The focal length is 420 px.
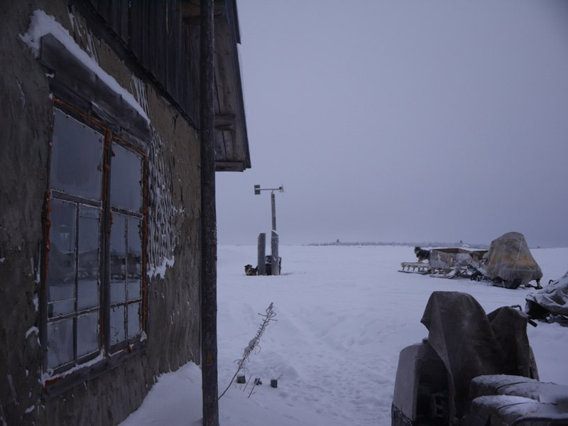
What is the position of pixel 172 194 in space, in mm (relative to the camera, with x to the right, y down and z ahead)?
(-1273, -216, 4820)

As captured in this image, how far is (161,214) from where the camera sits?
4.43 m

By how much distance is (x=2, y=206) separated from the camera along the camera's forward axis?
2.04 metres

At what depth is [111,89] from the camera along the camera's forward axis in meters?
3.20

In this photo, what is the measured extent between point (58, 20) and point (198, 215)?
11.5ft

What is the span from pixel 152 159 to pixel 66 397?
7.56 feet

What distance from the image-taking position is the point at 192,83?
566 centimetres

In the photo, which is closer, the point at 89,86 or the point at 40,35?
the point at 40,35

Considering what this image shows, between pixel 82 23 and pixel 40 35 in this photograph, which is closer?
pixel 40 35

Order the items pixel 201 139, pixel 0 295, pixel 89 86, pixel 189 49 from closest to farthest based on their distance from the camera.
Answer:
pixel 0 295
pixel 89 86
pixel 201 139
pixel 189 49

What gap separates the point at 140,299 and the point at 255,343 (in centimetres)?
179

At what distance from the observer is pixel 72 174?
2.74 m

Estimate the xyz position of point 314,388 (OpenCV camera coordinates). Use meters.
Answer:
(0.45, 2.56, 6.16)

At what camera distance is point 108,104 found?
3168 mm

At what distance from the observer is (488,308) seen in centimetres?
1032

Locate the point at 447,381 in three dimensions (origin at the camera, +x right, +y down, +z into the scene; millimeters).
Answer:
(1280, 1319, 3291)

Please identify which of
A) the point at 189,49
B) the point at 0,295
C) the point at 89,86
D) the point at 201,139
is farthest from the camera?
the point at 189,49

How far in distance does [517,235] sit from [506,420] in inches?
724

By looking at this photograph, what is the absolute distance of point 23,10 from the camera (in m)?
2.23

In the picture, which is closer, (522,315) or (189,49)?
(522,315)

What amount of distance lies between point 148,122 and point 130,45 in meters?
0.70

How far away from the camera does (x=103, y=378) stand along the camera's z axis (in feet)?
9.95

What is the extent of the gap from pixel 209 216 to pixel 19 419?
183 cm
